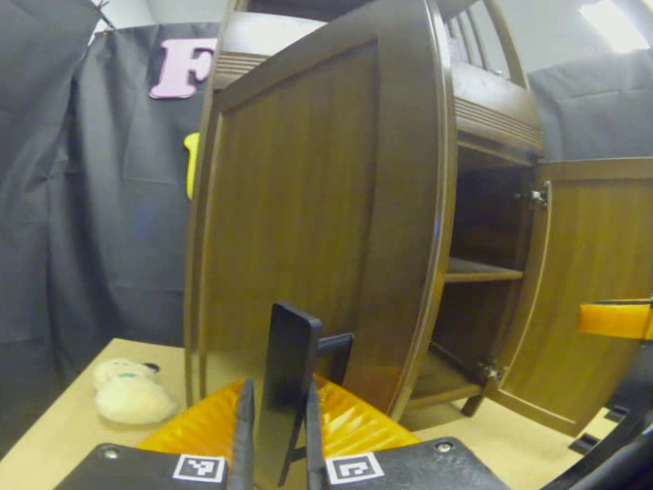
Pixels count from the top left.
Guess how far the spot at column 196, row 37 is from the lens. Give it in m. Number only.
0.30
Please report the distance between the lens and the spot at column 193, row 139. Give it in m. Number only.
0.31
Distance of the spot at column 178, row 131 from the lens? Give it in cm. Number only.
30
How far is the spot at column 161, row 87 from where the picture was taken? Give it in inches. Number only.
12
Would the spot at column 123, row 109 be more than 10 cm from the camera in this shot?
yes
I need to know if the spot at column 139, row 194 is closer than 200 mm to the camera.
no
